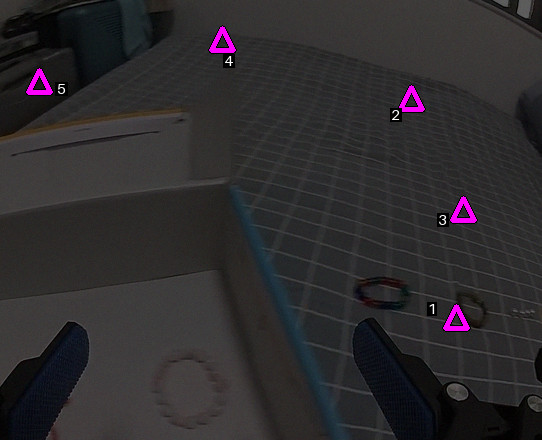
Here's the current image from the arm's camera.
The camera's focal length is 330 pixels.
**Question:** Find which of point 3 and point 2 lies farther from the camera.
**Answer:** Point 2

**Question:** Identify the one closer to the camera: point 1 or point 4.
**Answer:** Point 1

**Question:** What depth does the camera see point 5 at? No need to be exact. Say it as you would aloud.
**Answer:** Six hundred fifty-three millimetres

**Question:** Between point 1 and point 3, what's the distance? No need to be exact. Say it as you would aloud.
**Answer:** Two hundred eighty-six millimetres

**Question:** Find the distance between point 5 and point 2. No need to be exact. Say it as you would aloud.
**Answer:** One thousand seventy-six millimetres

